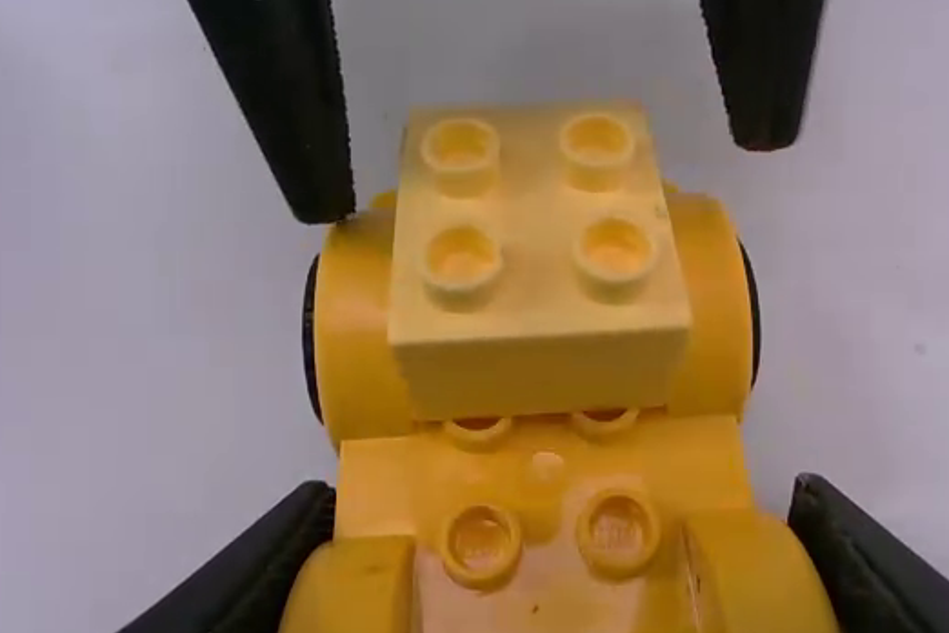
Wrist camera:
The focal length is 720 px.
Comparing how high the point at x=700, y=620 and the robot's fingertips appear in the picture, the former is lower.
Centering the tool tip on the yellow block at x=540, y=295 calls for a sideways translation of 0.002 m left.
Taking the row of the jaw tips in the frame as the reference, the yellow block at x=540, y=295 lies above it.
